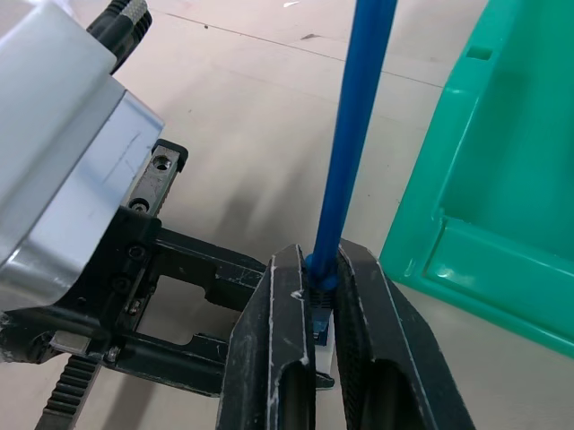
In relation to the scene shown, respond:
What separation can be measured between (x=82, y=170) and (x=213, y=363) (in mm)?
73

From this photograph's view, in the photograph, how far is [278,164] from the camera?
19.7 cm

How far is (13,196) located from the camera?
0.198 ft

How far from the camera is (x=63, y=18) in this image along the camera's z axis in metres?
0.069

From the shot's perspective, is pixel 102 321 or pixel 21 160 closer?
pixel 21 160

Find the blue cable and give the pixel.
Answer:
(353,135)

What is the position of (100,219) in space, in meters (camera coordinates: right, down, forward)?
(-0.038, 0.001, 0.074)

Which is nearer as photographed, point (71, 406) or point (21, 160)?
point (21, 160)

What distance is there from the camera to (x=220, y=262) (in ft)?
0.397

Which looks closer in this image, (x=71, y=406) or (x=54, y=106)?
(x=54, y=106)

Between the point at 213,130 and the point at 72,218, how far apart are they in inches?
6.09

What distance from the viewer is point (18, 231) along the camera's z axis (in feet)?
0.200

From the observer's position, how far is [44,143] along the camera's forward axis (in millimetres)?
64

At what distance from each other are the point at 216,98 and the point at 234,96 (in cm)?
1.2

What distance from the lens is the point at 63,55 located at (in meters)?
0.068

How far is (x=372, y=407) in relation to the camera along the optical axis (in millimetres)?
61

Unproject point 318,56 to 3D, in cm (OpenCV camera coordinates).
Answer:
(2.6, -11.1, 24.7)

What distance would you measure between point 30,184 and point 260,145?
15.0cm
